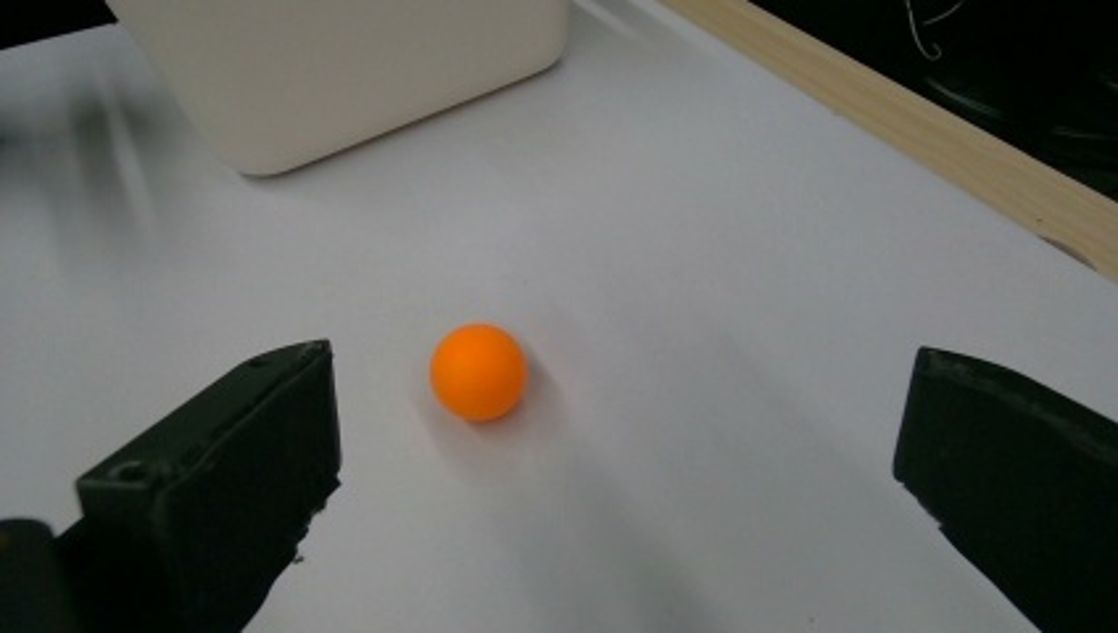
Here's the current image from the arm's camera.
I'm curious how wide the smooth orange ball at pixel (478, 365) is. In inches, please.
1.5

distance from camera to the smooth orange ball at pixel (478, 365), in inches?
8.8

